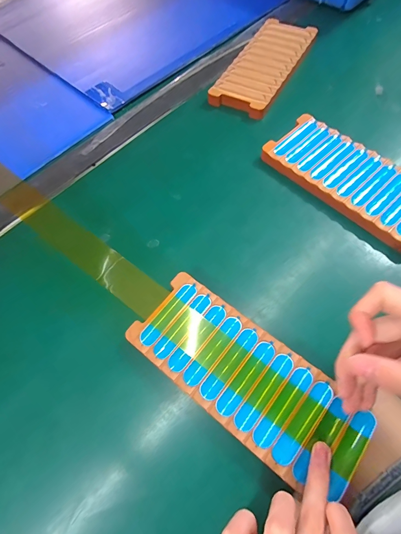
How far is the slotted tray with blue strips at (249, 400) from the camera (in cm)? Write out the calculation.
Endpoints: (159, 304), (355, 470)
Actual span ≈ 19.1 cm
Span in the image = sqrt((355 - 159)^2 + (470 - 304)^2) = 257 px
Focal length ≈ 310 px
Depth = focal length * actual span / span in the image = 310 * 19.1 / 257 = 23.0 cm
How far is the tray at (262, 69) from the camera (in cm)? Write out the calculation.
Endpoints: (208, 103), (317, 29)
Actual span ≈ 17.0 cm
Span in the image = sqrt((317 - 208)^2 + (103 - 29)^2) = 132 px
Depth = focal length * actual span / span in the image = 310 * 17.0 / 132 = 39.9 cm
